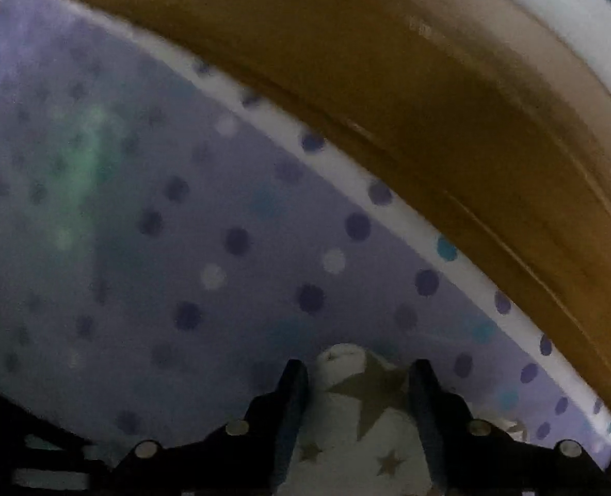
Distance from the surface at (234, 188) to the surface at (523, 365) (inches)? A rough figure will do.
9 inches.
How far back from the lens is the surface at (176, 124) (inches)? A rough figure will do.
8 inches.
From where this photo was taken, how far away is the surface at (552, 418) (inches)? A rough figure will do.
7 inches.
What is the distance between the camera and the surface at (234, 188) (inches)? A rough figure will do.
7 inches.
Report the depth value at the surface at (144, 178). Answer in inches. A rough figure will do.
7 inches.
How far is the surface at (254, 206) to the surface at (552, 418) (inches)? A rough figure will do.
11 inches.
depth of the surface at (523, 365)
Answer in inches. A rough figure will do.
7 inches.
